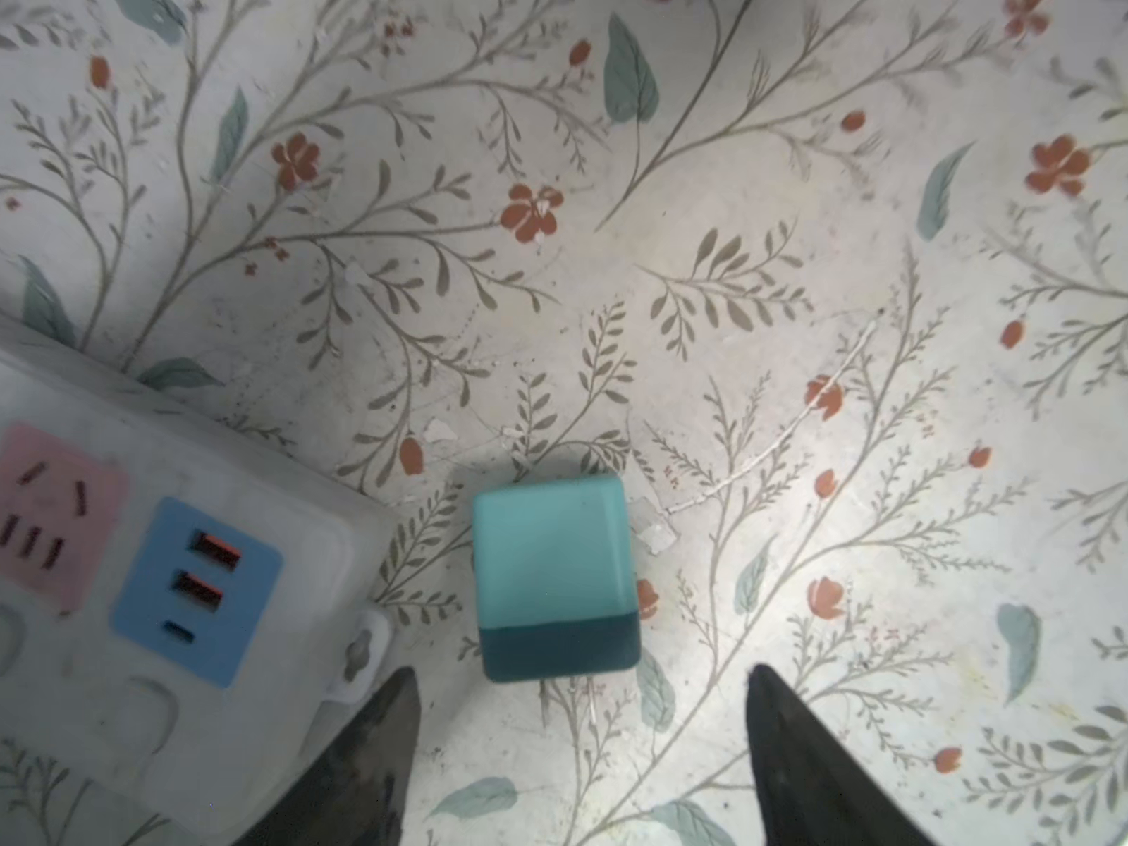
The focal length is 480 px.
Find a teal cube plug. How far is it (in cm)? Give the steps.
Location: (556, 579)
Opposite edges: (475, 586), (634, 570)
Size in the image = sqrt((634 - 475)^2 + (586 - 570)^2) = 160 px
True size ≈ 4.0 cm
Depth = focal length * true size / size in the image = 480 * 4.0 / 160 = 12.0 cm
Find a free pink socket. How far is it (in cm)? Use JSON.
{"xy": [43, 520], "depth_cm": 11.6}
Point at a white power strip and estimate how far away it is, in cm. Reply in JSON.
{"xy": [123, 660], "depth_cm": 11.5}
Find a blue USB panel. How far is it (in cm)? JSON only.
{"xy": [197, 586], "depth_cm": 11.6}
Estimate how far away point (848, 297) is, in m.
0.15
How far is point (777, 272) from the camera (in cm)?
14.6
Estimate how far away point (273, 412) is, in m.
0.15
